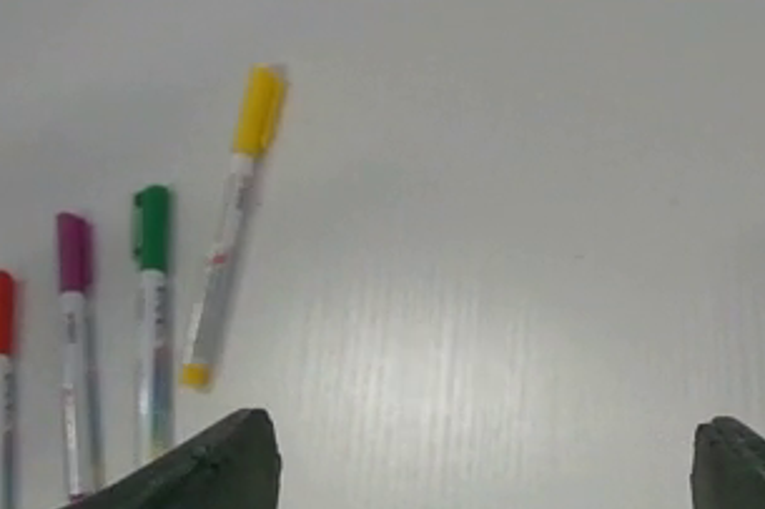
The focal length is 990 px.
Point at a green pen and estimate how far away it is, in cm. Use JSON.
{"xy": [149, 209], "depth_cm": 43.0}
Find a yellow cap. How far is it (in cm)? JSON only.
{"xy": [267, 86], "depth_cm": 42.6}
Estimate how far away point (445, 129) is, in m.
0.39
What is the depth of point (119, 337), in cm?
42.4
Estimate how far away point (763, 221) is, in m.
0.33
